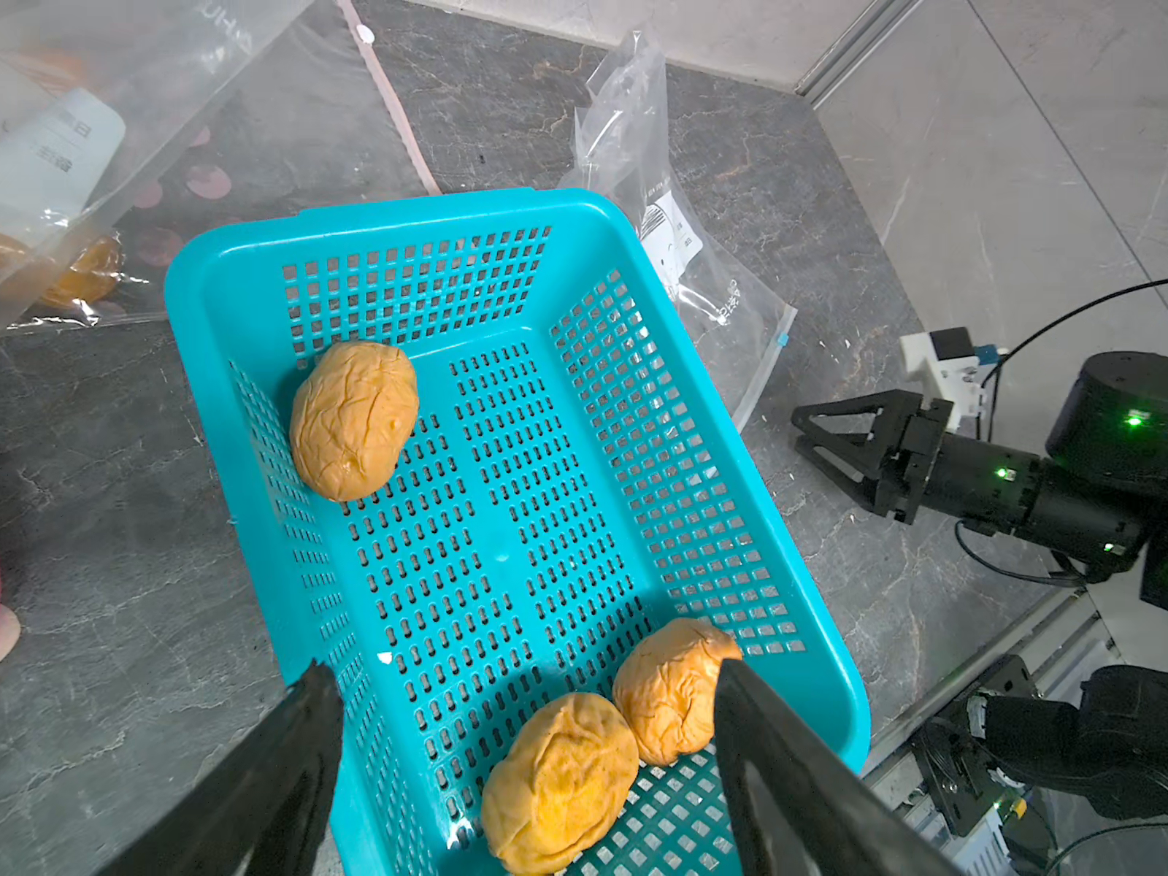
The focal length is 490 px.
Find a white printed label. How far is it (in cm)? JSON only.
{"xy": [669, 239], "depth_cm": 42.0}
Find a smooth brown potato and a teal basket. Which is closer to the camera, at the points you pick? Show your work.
Smooth brown potato: at (557, 789), depth ~ 23.8 cm
Teal basket: at (571, 515), depth ~ 35.4 cm
Depths: 23.8 < 35.4
Closer to the camera: smooth brown potato
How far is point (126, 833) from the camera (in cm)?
21.9
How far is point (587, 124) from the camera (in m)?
0.36
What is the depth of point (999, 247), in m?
0.64
